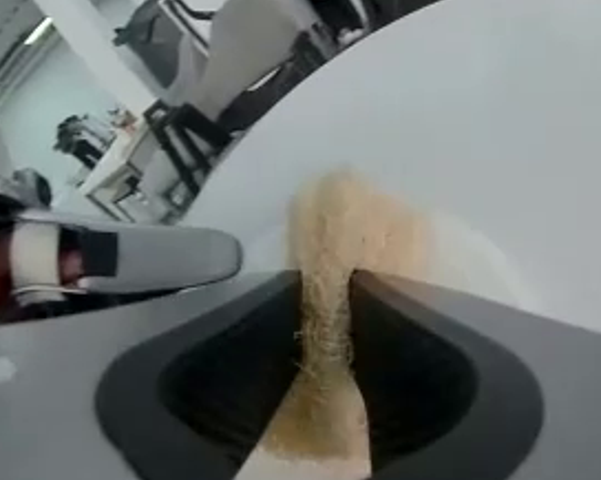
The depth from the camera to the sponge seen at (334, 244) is 0.108 m.
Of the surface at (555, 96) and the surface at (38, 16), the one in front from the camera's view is the surface at (555, 96).
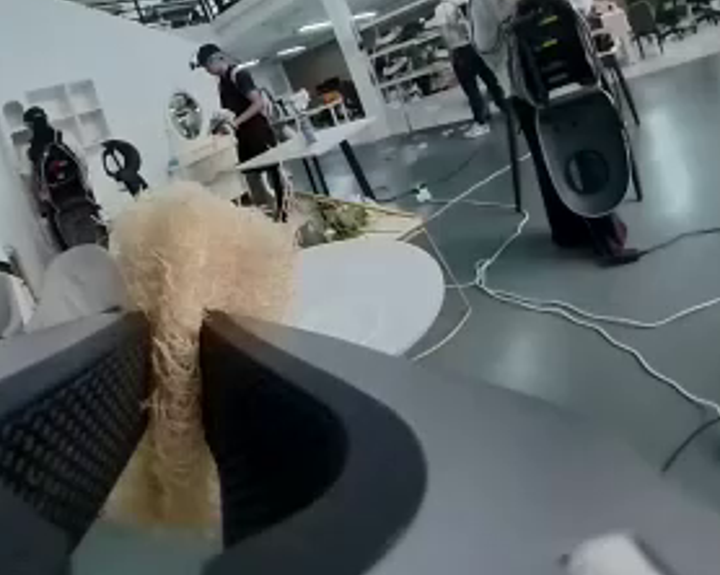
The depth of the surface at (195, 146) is 3.584 m.
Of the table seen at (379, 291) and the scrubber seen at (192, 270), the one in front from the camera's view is the scrubber.
